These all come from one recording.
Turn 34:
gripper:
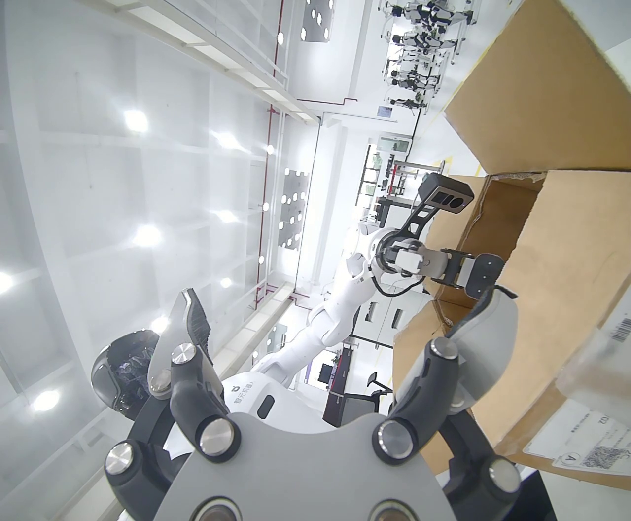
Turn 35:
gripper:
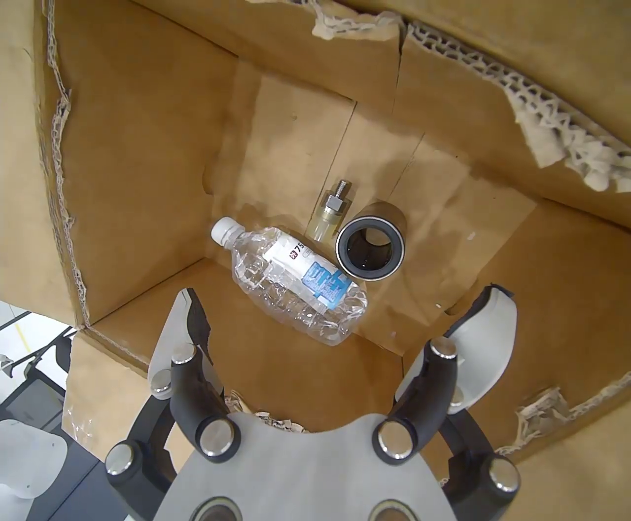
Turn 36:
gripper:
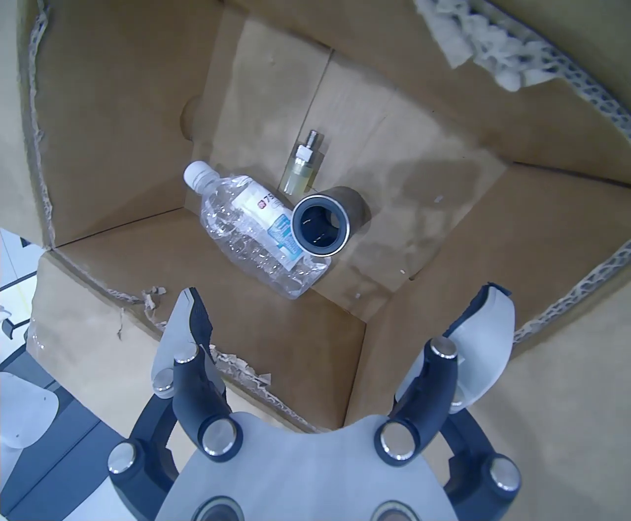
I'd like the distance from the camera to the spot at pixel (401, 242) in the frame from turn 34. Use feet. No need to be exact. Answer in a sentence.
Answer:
The spot at pixel (401, 242) in the frame from turn 34 sits 1 foot from the camera.
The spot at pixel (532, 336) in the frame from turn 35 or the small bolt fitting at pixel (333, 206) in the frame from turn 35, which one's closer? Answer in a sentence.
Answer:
Of the small bolt fitting at pixel (333, 206) in the frame from turn 35 and the spot at pixel (532, 336) in the frame from turn 35, the shallower in depth is the spot at pixel (532, 336) in the frame from turn 35.
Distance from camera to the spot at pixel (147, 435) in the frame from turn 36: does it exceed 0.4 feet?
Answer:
no
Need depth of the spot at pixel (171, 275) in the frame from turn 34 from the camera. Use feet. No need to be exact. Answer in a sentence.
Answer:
The spot at pixel (171, 275) in the frame from turn 34 appears at a camera distance of 14 feet.
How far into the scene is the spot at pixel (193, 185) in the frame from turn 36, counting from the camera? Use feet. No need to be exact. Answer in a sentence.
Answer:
The spot at pixel (193, 185) in the frame from turn 36 is at a depth of 1 foot.
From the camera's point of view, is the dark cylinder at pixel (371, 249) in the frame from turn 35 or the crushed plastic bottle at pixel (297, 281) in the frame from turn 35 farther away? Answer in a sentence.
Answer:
Looking at the crushed plastic bottle at pixel (297, 281) in the frame from turn 35 and the dark cylinder at pixel (371, 249) in the frame from turn 35, the one further back is the crushed plastic bottle.
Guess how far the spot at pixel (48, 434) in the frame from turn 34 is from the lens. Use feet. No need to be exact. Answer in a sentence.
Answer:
The estimated depth of the spot at pixel (48, 434) in the frame from turn 34 from the camera is 10 feet.
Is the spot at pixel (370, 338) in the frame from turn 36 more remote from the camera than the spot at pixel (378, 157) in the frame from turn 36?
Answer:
yes
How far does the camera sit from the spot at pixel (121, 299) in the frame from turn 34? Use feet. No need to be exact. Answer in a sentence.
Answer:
From where the picture was taken, the spot at pixel (121, 299) in the frame from turn 34 is about 12 feet away.
